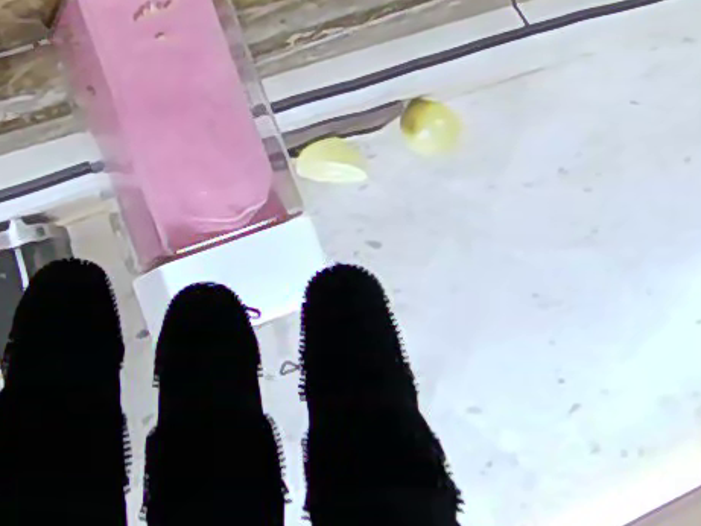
The distance from the camera to the surface at (x=339, y=47) is 53.6 cm.
Looking through the camera, the surface at (x=453, y=382) is about 54.3 cm away.
The surface at (x=373, y=236) has a depth from the camera of 55.2 cm.
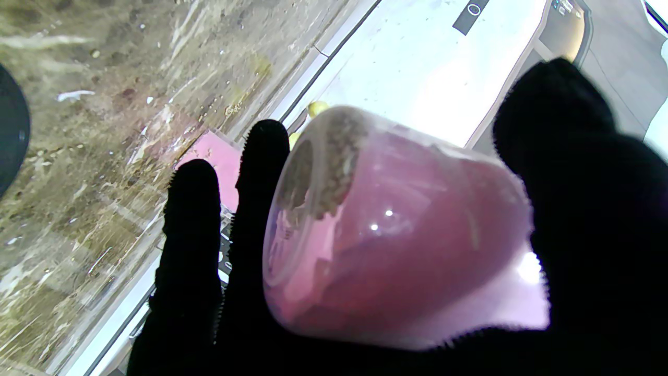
The distance from the camera to the surface at (x=112, y=29) is 10.6 cm.
Looking through the camera, the surface at (x=222, y=68) is about 21.1 cm away.
The surface at (x=174, y=60) has a depth from the camera of 15.3 cm.
